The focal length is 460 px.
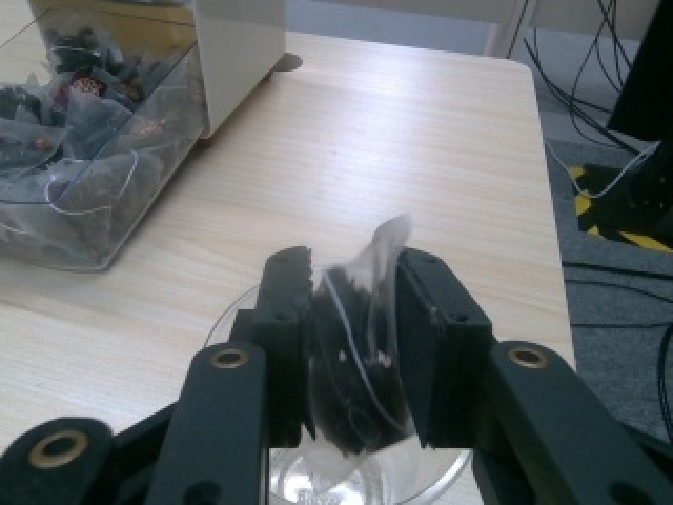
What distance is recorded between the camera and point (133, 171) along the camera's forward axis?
0.821ft

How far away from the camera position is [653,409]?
1012 millimetres

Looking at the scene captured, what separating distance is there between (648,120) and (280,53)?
129.0 centimetres

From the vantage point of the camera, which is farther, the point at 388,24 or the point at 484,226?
the point at 388,24

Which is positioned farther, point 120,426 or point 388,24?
point 388,24

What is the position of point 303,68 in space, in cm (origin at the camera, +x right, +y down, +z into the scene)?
(-3.3, -18.1, 44.8)

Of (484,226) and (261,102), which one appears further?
(261,102)

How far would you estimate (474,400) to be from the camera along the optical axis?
0.078 meters

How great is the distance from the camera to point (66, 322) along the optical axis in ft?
0.743

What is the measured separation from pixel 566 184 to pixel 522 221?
4.435ft

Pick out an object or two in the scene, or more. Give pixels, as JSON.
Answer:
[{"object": "clear tea bag", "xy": [358, 348]}, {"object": "small clear glass", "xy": [369, 478]}]

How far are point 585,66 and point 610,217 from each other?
0.582 m

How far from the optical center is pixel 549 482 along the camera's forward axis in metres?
0.051

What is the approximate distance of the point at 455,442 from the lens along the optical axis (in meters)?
0.080

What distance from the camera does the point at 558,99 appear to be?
5.708ft

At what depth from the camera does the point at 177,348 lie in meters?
0.221

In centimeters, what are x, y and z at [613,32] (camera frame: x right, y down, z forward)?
(80.8, -64.5, 138.3)

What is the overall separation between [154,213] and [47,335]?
100 millimetres
